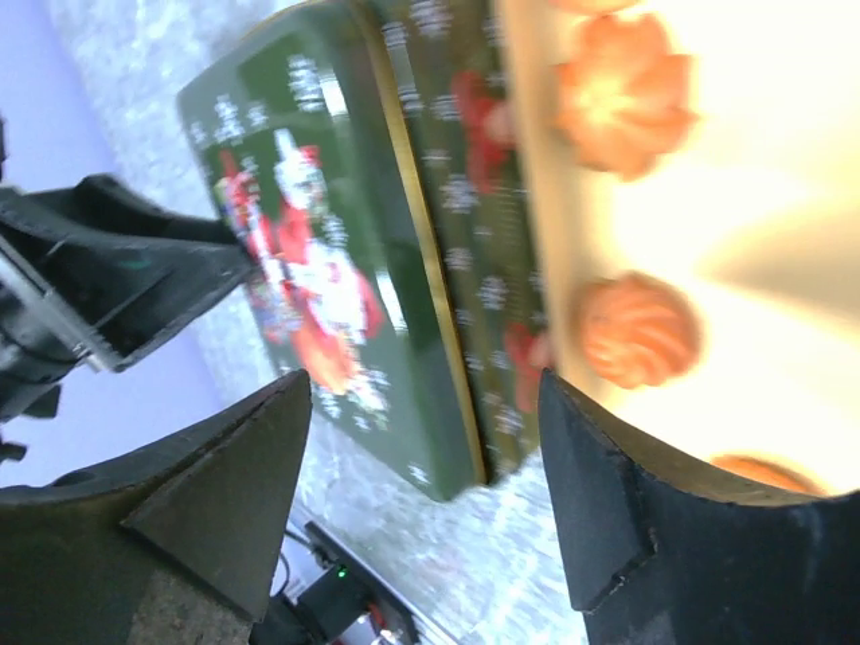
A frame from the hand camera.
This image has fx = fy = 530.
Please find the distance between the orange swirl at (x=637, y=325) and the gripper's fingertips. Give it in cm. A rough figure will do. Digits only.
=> 8
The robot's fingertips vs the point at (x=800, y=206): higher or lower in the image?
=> lower
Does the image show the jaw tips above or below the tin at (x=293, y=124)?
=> below
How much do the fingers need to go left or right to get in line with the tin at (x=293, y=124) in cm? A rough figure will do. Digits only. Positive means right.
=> -4
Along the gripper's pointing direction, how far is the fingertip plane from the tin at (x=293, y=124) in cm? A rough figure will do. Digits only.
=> 7
